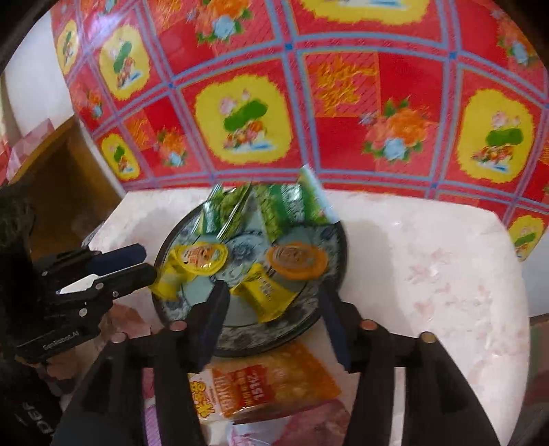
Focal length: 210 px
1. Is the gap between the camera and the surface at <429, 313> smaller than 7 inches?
Yes.
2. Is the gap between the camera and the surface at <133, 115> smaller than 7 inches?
No.
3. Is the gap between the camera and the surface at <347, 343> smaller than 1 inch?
No.
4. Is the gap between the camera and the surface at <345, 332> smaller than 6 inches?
Yes.
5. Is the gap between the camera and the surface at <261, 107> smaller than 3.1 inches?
No.
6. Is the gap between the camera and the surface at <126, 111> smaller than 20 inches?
Yes.
